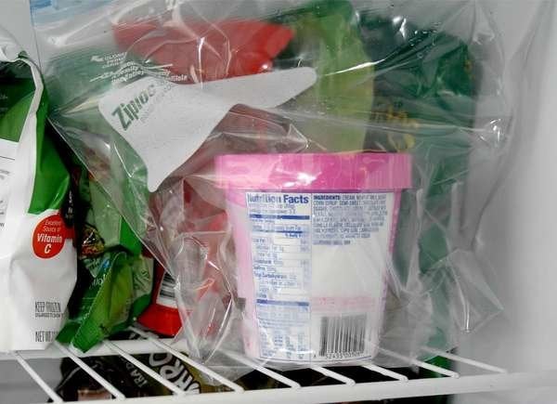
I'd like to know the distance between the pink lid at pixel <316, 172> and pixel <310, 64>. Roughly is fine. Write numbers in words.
Seven centimetres
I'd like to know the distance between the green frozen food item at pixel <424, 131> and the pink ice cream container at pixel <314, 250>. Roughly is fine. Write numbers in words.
Ten centimetres
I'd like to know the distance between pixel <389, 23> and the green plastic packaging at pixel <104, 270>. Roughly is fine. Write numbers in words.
Twenty-one centimetres
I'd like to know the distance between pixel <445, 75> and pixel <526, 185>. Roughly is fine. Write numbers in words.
Eight centimetres
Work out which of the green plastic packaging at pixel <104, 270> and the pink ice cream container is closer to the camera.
The pink ice cream container
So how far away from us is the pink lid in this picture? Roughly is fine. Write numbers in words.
Forty-three centimetres
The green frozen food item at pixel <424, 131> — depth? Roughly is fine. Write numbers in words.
Forty-eight centimetres
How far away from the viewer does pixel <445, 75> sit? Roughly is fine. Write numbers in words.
Fifty centimetres
